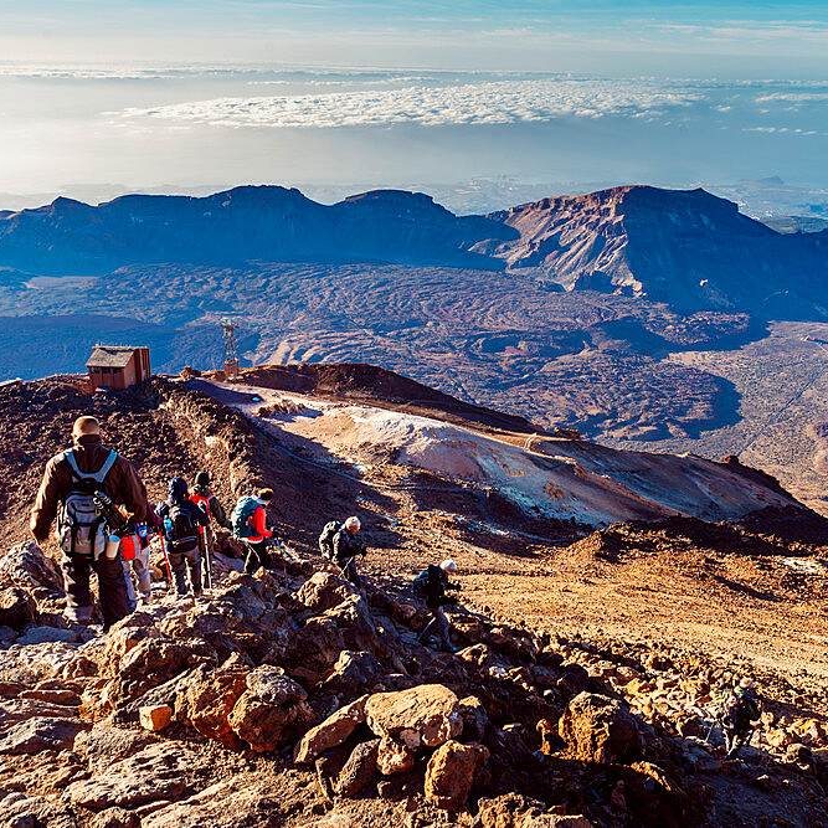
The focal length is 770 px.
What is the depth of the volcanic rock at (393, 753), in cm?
432.8
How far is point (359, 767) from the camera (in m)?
4.328
